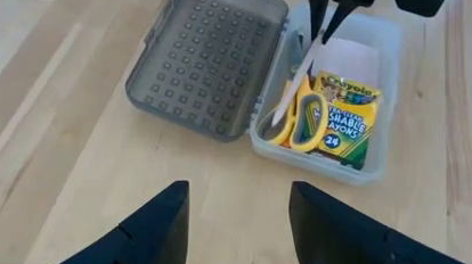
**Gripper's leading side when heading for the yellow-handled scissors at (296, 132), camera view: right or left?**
right

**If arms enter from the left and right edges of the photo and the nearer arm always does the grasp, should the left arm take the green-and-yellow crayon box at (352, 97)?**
no

